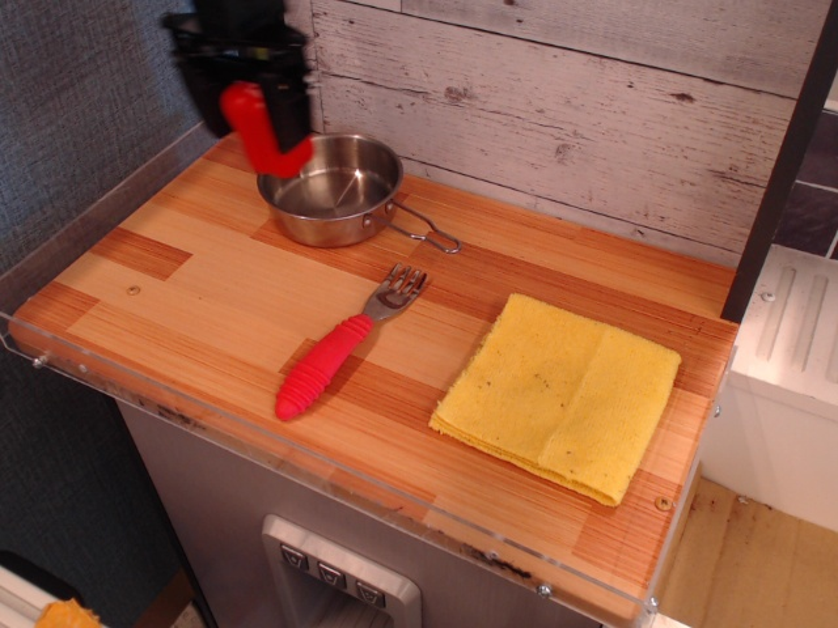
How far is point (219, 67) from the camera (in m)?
0.448
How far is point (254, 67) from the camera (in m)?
0.433
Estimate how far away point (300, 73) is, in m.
0.419
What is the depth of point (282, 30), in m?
0.420
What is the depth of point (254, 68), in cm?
43.2
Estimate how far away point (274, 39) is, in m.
0.412
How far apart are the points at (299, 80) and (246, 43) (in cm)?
3.3
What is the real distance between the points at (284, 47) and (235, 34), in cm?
3.1
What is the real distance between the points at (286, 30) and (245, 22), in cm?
2.2
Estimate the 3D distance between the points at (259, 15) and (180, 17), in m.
0.057
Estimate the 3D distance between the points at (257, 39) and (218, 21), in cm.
2.3
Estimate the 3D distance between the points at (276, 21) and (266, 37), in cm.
2.0
